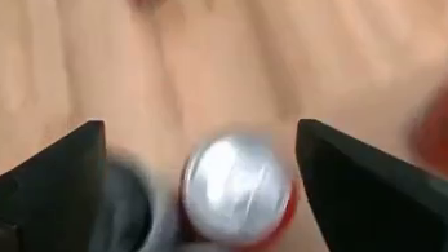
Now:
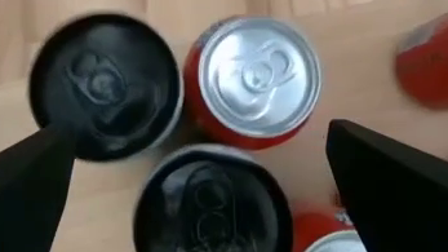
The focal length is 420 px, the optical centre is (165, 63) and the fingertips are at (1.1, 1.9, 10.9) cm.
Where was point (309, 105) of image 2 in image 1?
[286, 205]
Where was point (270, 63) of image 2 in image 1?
[249, 173]
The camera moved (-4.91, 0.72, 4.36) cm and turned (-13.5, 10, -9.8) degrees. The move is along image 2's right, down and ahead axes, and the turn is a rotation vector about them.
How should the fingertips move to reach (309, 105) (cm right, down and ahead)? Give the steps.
In image 1: (286, 205)
Lens distortion: small
Without the rotation = (286, 205) rotated by (13.5, -10, 9.8) degrees = (190, 110)
Parallax in x = 190 - 309 = -119 px
Pixels from centre = 190 - 165 = 25 px
Depth = (focal length * move right - pixels from centre * move ahead) / parallax = (420 * (-4.91) - 25 * 4.36) / (-119) = (-2062.2 - 109) / (-119) = -2171.2 / (-119) = 18.2 cm
Right of the camera = (x - centre x) * depth / focal length = (309 - 165) * 18.2 / 420 = 6.2 cm
Down from the camera = (y - centre y) * depth / focal length = (105 - 63) * 18.2 / 420 = 1.8 cm
Offset = (right, down, depth) - fingertips = (6.2, 1.8, 18.2) - (1.1, 1.9, 10.9) = (5.1, -0.1, 7.3) cm
Would closing now pinch that exact spot? no
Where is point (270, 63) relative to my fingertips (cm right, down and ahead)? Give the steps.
In image 1: (249, 173)
Lens distortion: small
Without the rotation = (249, 173) rotated by (13.5, -10, 9.8) degrees = (162, 77)
Parallax in x = 162 - 270 = -108 px
Pixels from centre = 162 - 165 = -3 px
Depth = (focal length * move right - pixels from centre * move ahead) / parallax = (420 * (-4.91) - (-3) * 4.36) / (-108) = (-2062.2 - (-13.08)) / (-108) = -2049.12 / (-108) = 19.0 cm
Right of the camera = (x - centre x) * depth / focal length = (270 - 165) * 19.0 / 420 = 4.8 cm
Down from the camera = (y - centre y) * depth / focal length = (63 - 63) * 19.0 / 420 = 0.0 cm
Offset = (right, down, depth) - fingertips = (4.8, 0.0, 19.0) - (1.1, 1.9, 10.9) = (3.7, -1.9, 8.1) cm
Would closing now pinch that exact spot? no
